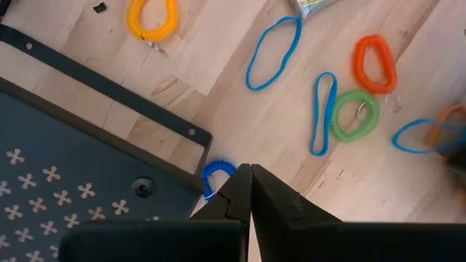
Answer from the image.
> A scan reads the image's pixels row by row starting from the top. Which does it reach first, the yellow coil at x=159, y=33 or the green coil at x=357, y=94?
The yellow coil.
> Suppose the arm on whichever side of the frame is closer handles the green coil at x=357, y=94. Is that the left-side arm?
No.
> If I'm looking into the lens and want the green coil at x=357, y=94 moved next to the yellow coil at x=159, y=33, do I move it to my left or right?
Right.
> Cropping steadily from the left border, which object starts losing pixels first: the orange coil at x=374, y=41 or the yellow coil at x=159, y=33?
The yellow coil.
